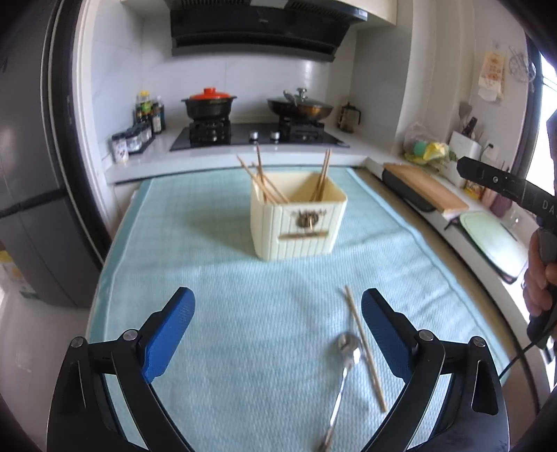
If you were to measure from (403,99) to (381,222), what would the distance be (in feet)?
2.34

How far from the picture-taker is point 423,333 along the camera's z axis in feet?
0.22

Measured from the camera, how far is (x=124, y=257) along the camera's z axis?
0.38 metres

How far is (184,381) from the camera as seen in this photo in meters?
0.22

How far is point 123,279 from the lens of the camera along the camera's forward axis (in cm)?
33.1

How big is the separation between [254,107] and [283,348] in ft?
4.01

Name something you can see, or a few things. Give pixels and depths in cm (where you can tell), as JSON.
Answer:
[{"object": "metal spoon", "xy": [348, 365], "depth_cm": 25.6}, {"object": "green board", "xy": [494, 236]}, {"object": "light blue mat", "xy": [216, 264], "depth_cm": 38.7}, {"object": "cream utensil holder", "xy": [298, 218], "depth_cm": 35.6}, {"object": "red-lidded pot", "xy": [209, 103], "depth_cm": 74.4}, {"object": "stove", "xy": [258, 134]}]

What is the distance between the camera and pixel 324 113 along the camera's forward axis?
0.87 metres

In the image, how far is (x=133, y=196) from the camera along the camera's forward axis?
56.9cm

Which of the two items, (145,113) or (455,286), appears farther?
(145,113)

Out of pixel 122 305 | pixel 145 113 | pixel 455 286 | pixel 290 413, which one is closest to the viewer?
pixel 290 413

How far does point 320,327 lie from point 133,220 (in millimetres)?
502

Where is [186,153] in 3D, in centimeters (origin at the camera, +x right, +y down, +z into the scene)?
(-32.1, -27.1, 68.1)

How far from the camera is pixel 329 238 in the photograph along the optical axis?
1.331 feet

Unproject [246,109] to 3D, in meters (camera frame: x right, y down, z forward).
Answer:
(-0.175, -0.704, 1.104)

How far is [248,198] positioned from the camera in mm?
584

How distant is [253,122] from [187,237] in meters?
0.97

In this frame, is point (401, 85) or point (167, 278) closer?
point (167, 278)
